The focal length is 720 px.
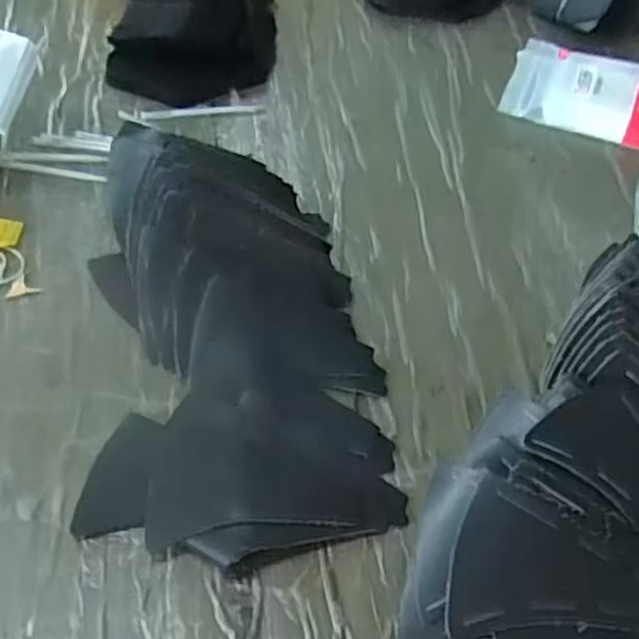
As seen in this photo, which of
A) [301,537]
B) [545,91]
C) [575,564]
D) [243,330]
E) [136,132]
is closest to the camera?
[575,564]

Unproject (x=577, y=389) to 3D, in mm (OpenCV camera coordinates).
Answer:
(157, 43, 442)

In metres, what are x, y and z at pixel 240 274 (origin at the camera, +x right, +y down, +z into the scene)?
(-0.054, -0.031, 0.500)

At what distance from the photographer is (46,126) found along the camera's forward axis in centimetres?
62.6

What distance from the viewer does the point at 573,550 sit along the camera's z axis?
1.219ft

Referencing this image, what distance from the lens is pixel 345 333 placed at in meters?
0.507

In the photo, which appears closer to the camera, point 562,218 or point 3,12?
point 562,218

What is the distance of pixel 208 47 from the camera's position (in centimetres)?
65.9

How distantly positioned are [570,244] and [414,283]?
0.136m

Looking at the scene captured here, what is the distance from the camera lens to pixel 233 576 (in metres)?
0.400

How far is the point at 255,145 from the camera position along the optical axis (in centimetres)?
63.3

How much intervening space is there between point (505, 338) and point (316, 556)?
21.2cm

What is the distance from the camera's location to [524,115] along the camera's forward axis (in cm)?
66.9

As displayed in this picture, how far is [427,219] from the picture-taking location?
0.589m

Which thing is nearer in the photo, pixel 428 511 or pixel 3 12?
pixel 428 511

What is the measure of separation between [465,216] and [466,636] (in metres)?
0.340

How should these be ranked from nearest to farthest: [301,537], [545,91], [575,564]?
1. [575,564]
2. [301,537]
3. [545,91]

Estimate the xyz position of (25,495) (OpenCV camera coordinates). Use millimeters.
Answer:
(-174, 104, 422)

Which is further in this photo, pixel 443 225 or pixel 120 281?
pixel 443 225

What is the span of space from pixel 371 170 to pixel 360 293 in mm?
136

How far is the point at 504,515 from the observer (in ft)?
1.244

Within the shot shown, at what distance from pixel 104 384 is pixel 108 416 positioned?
0.026 metres

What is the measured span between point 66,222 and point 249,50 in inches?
10.03
